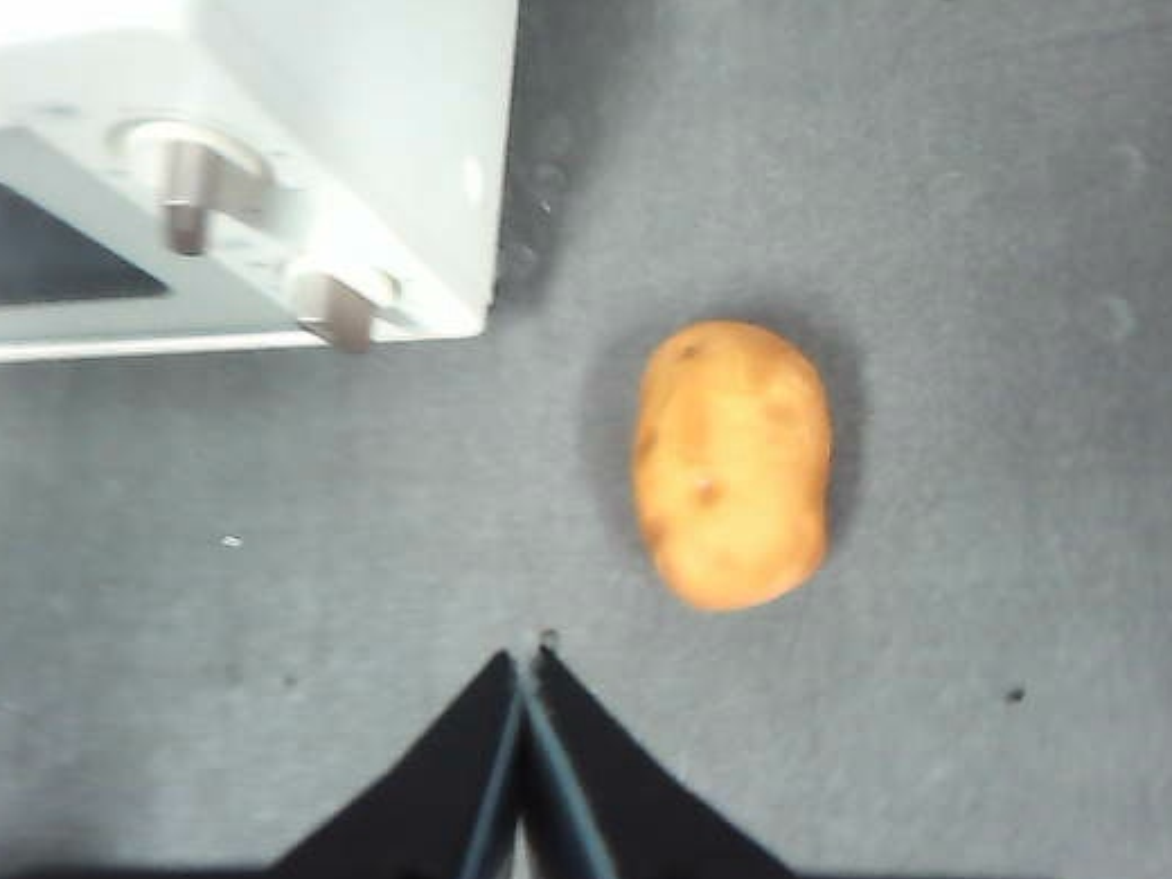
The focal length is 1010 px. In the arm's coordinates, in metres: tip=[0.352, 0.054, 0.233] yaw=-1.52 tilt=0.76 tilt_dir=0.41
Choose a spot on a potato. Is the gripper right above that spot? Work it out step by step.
Potato: at (731, 436)
Going straight down, the gripper lands at: (733, 766)
Gap right in the picture ≈ 0.012 m
Gap up in the picture ≈ 0.090 m
Picture right, in the arm's axes = (cos(yaw), sin(yaw)) = (cos(-1.52), sin(-1.52)) = (0.051, -0.999)
Picture up, in the arm's axes = (-sin(yaw), cos(yaw)) = (0.999, 0.051)
Move = gap right · picture right + gap up · picture up = 0.012 · (0.051, -0.999) + 0.090 · (0.999, 0.051) = (0.091, -0.007) m
Target = tip + move = (0.352, 0.054) + (0.091, -0.007) = (0.443, 0.047) m
Distance to move = √(0.091² + (-0.007)²) = 0.091 m
Lined up (within 0.02 m)? 0.091 ≥ 0.02, so no
